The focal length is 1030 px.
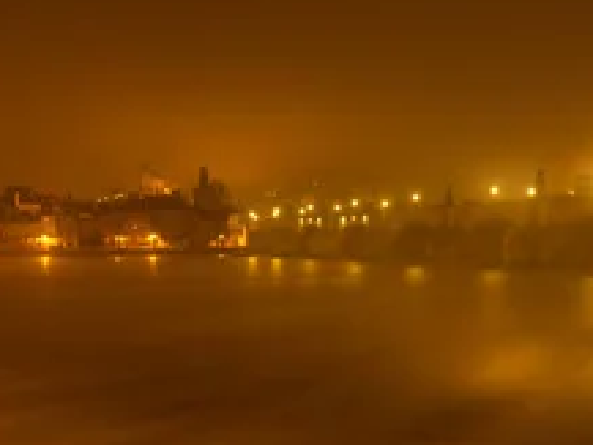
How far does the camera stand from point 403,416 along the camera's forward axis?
2033 centimetres

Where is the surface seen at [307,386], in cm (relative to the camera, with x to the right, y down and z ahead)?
(26, 395, 2444)

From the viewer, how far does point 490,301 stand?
55647 millimetres

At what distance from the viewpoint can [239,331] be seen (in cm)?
3756

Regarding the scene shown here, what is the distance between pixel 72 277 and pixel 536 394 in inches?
2353

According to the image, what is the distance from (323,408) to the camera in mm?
21358

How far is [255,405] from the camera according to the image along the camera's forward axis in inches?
847

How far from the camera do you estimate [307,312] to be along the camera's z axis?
4624cm

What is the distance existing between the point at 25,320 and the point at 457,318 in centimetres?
1822

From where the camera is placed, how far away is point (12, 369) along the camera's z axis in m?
26.8

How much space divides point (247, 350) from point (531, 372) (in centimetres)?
901

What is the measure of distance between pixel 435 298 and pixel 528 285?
1763 cm

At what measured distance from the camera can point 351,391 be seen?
928 inches

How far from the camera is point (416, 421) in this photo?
19679 mm

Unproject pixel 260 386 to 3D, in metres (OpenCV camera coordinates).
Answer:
(-0.85, 3.92, 24.28)

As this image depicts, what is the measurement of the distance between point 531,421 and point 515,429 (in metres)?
1.02

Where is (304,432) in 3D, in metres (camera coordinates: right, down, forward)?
(0.15, 3.85, 18.52)

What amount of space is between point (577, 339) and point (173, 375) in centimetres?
1605
